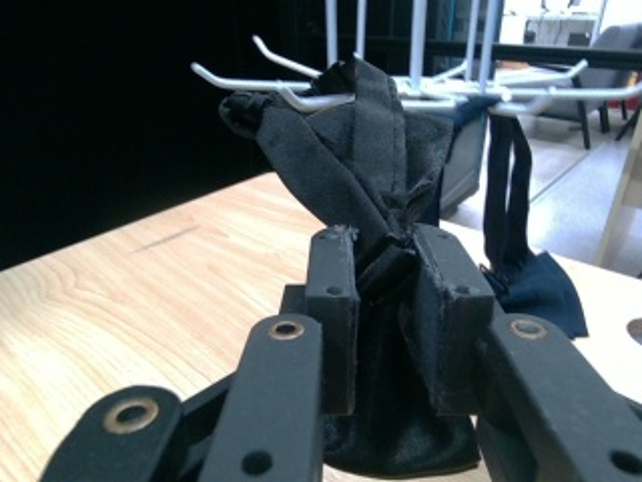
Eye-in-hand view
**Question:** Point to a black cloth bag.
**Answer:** (374, 151)

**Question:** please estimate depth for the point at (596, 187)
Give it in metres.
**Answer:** around 2.209m

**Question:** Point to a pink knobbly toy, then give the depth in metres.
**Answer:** pink knobbly toy not found

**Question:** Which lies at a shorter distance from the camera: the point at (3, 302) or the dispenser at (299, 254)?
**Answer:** not in frame

